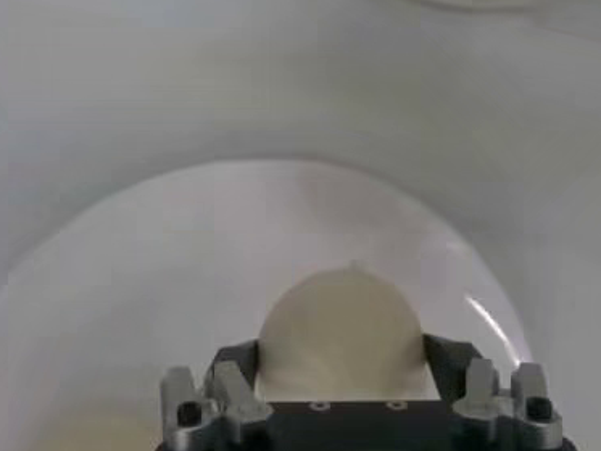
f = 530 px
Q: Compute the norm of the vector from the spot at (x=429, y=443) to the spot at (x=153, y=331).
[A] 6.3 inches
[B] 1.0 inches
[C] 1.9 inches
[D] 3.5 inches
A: [A] 6.3 inches
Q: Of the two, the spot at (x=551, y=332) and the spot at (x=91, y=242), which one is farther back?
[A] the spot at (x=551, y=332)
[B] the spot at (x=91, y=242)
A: [A] the spot at (x=551, y=332)
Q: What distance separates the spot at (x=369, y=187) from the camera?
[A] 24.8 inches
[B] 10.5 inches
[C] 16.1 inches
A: [B] 10.5 inches
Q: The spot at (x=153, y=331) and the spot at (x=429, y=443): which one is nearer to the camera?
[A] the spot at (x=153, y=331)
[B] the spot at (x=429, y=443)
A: [B] the spot at (x=429, y=443)
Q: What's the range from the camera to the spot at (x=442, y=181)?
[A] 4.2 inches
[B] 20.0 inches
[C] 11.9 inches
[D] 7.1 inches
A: [C] 11.9 inches
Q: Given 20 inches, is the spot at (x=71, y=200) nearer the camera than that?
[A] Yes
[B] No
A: [A] Yes
